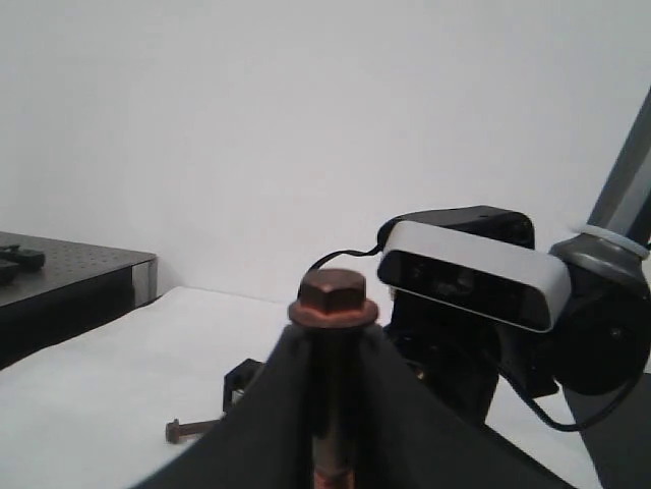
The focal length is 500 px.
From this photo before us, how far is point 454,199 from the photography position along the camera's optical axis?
740 millimetres

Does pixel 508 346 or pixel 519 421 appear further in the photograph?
pixel 519 421

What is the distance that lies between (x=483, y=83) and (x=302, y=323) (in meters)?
0.676

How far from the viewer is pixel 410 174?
2.466 feet

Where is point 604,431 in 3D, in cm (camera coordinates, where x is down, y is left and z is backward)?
(21.7, -29.0, -52.8)

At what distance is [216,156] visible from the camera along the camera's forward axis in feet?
2.740

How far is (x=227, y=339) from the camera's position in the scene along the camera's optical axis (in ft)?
2.258

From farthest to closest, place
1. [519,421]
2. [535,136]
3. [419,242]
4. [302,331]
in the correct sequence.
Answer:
[535,136]
[519,421]
[419,242]
[302,331]

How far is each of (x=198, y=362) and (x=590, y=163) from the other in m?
0.573

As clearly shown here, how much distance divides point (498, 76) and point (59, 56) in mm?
731

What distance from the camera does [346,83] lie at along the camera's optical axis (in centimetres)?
75.5

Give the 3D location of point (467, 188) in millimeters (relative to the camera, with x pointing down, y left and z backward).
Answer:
(-49, -206, -732)

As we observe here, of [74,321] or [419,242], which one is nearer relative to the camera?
[419,242]

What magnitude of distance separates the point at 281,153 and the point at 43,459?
0.519 meters

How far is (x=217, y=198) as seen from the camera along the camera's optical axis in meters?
0.849

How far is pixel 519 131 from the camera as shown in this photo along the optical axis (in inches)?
27.58

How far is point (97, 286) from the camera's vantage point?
766 mm

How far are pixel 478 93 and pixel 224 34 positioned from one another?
400 mm

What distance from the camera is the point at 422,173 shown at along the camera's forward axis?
0.747 metres

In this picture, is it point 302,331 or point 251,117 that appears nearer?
point 302,331

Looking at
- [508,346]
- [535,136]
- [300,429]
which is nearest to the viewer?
[300,429]

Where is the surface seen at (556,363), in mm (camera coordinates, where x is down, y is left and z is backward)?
(74, -121, -267)

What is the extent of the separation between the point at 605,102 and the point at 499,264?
575mm
